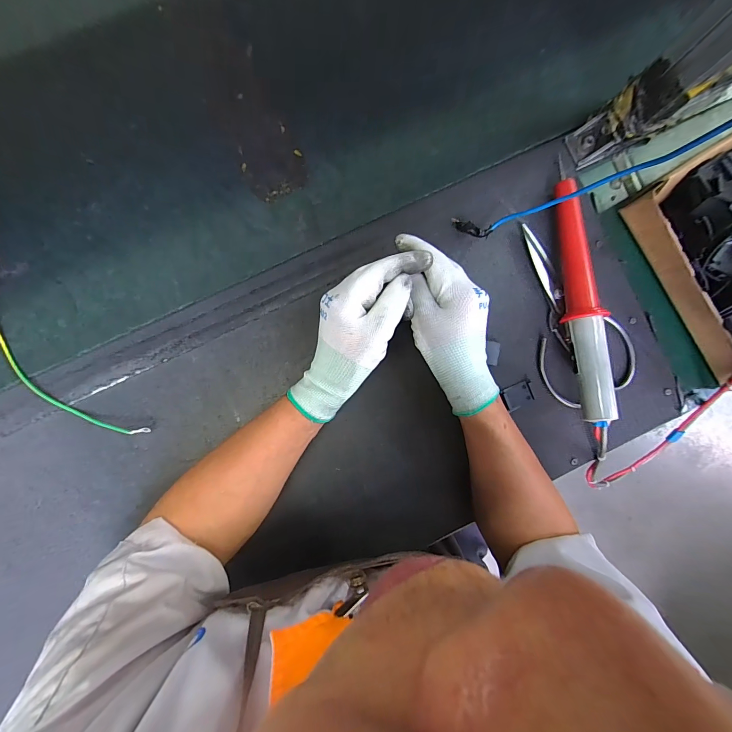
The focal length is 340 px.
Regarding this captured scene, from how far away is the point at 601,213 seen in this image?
0.385 m

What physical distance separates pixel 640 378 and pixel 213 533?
1.590 ft

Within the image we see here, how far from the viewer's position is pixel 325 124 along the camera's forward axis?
14.83 inches

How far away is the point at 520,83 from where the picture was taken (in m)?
0.388

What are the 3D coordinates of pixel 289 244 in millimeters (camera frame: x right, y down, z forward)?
(-82, -131, 366)

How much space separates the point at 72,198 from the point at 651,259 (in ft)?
2.064

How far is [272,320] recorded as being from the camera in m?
0.363

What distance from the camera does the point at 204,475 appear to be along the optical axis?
307 mm

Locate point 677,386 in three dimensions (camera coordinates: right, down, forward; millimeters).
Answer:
(352, 23, 385)

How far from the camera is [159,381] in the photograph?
1.177ft

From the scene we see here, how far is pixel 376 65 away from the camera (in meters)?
0.384

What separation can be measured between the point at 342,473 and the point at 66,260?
369 millimetres

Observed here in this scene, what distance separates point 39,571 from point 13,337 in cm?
24.5

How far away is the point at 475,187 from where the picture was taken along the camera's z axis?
0.379 meters

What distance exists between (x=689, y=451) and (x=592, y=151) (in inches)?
54.68

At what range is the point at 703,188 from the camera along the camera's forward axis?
0.336 m

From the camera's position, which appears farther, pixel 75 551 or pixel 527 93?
pixel 527 93

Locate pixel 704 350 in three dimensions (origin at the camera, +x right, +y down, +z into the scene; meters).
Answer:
(0.373, -0.017, 0.375)

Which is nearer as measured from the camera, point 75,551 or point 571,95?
point 75,551

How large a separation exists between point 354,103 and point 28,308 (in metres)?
0.413
